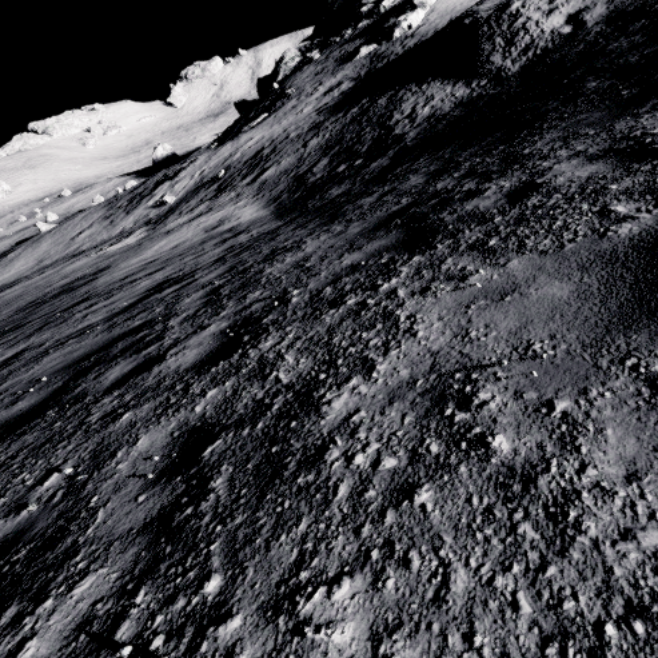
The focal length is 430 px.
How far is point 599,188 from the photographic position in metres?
3.46

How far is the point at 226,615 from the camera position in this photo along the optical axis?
130 cm

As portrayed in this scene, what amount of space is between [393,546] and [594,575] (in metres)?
0.55

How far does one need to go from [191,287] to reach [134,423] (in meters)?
4.75

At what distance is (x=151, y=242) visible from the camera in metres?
19.2

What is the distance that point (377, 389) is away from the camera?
212 centimetres

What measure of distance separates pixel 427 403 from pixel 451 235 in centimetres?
252

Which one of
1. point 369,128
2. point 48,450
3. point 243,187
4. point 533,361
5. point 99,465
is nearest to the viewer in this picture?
point 533,361

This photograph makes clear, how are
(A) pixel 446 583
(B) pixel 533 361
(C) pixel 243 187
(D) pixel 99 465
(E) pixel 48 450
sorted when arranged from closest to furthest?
(A) pixel 446 583
(B) pixel 533 361
(D) pixel 99 465
(E) pixel 48 450
(C) pixel 243 187

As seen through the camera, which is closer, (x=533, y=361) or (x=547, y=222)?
(x=533, y=361)

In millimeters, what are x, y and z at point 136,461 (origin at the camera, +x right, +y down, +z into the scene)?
(-1078, 753, 2431)

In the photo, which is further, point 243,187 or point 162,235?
point 243,187

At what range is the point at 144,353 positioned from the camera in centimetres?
457

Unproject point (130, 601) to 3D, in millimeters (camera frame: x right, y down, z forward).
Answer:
(-713, 983, 1512)

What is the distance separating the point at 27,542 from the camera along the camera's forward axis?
6.98ft

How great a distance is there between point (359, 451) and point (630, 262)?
1.81 meters

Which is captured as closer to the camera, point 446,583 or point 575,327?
point 446,583

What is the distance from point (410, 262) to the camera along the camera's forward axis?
3.75 meters

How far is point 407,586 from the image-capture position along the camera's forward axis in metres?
1.15

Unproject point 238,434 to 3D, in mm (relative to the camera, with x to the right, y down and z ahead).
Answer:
(-474, 564, 2255)

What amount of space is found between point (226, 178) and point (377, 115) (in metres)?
11.0

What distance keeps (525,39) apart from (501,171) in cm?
1646

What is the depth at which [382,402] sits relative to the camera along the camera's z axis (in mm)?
1997
